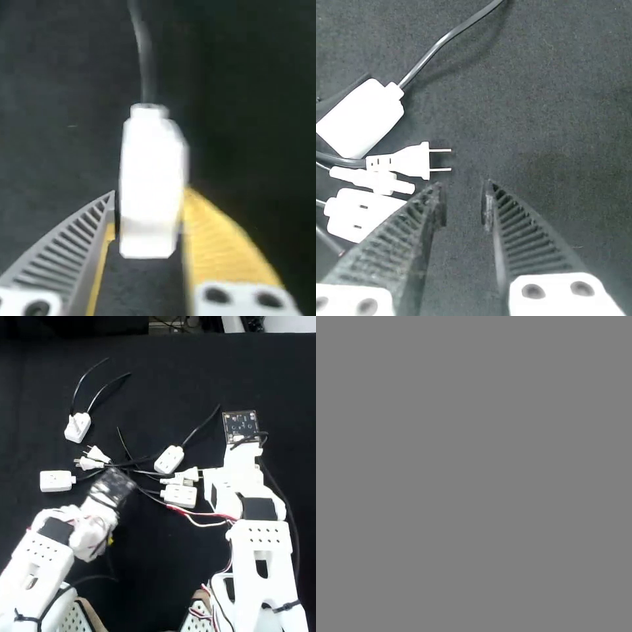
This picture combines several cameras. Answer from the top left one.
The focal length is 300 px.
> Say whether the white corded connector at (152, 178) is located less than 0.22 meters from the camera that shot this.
yes
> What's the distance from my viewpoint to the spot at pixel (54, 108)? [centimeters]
13.4 centimeters
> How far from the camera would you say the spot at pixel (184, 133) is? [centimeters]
13.5 centimeters
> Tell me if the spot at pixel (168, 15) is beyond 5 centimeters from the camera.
yes
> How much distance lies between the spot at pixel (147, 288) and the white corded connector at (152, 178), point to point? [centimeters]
6.8 centimeters
